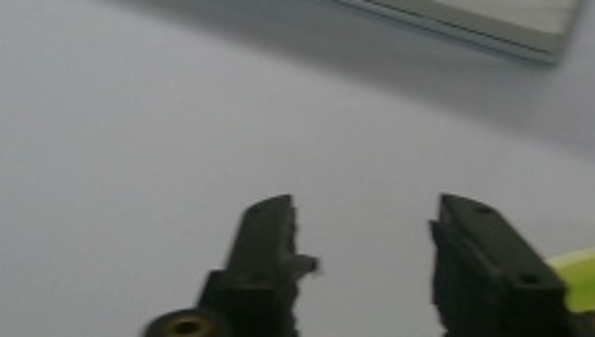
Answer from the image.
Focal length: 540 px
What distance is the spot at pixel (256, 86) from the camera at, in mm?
245 mm.
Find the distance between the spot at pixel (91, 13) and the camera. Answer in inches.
11.4 in.
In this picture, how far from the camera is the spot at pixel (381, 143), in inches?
8.6 in.
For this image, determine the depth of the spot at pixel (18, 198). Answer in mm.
226 mm.
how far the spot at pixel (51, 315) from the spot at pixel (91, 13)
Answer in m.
0.164 m.
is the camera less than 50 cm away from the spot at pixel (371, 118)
Yes.
